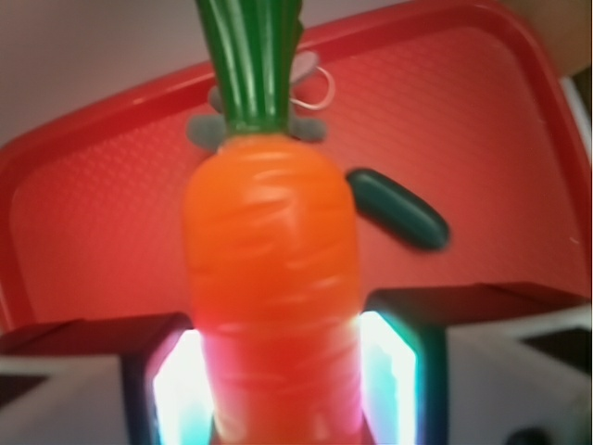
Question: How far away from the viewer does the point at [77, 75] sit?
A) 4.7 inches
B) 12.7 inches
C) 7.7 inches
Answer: C

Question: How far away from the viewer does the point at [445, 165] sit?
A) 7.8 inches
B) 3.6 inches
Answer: A

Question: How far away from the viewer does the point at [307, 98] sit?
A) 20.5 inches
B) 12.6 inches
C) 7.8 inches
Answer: C

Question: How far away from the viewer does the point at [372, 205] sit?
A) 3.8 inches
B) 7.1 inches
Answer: B

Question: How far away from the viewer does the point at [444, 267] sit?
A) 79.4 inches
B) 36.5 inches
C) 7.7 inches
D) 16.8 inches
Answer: C

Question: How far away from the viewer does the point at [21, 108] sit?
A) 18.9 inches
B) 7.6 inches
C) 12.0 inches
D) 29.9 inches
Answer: B

